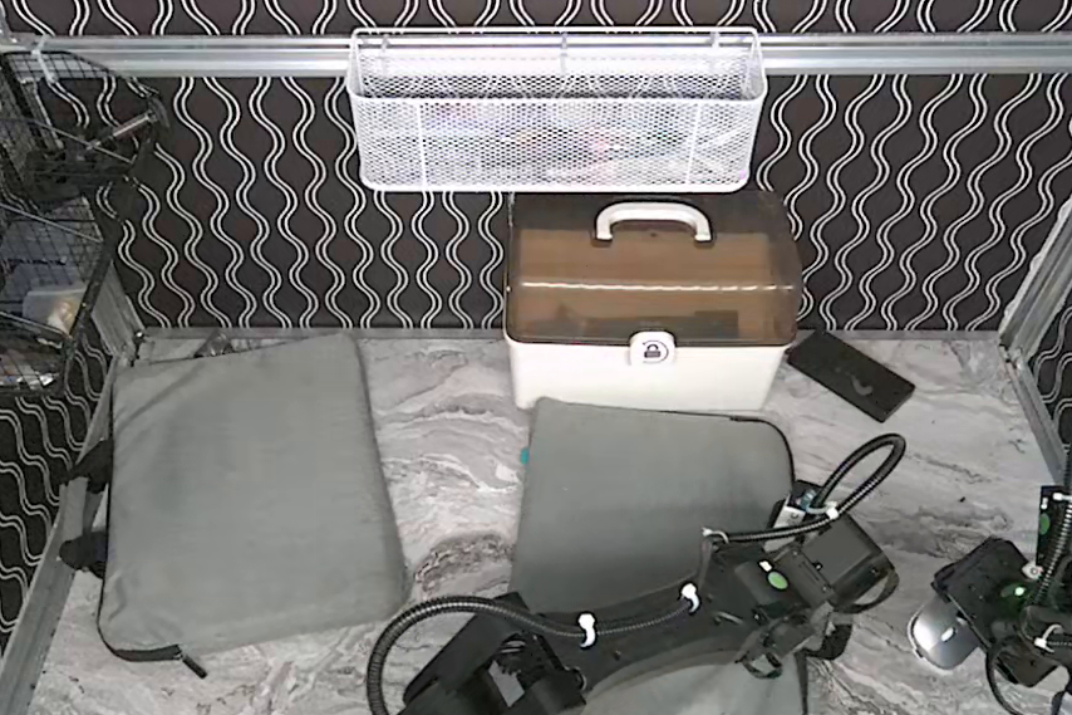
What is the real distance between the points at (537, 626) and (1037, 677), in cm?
42.7
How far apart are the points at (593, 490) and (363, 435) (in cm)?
28.4
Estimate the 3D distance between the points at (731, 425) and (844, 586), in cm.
36.8
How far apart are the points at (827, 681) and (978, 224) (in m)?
0.592
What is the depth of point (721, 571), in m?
0.707
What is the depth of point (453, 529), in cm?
104.6
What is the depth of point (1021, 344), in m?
1.248
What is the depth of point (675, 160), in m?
0.914
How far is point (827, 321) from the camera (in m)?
1.267
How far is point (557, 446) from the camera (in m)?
1.082
